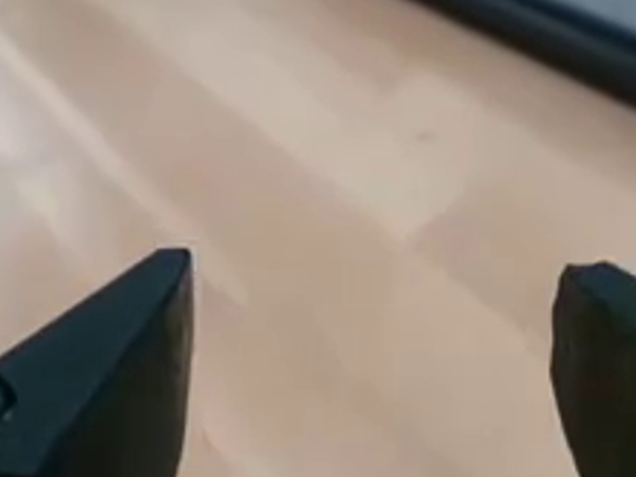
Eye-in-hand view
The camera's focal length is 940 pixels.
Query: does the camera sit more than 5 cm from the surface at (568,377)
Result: yes
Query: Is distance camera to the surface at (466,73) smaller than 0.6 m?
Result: yes
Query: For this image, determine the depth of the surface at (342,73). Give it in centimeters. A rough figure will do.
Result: 40
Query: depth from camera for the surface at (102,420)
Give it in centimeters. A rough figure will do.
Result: 7
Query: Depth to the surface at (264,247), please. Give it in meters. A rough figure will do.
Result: 0.35
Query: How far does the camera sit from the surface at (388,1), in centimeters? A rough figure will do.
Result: 43
